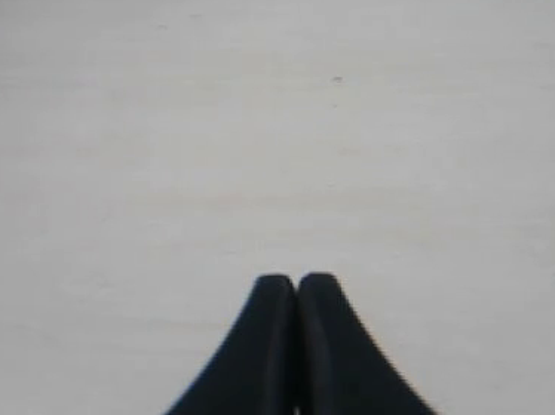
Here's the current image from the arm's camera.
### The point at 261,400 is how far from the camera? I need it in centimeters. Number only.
8

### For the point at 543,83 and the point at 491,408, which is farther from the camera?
point at 543,83

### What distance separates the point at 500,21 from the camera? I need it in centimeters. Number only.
58

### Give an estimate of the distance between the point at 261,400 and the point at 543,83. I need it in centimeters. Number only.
48

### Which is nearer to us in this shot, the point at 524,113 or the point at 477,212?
point at 477,212

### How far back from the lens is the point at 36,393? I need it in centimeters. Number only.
33

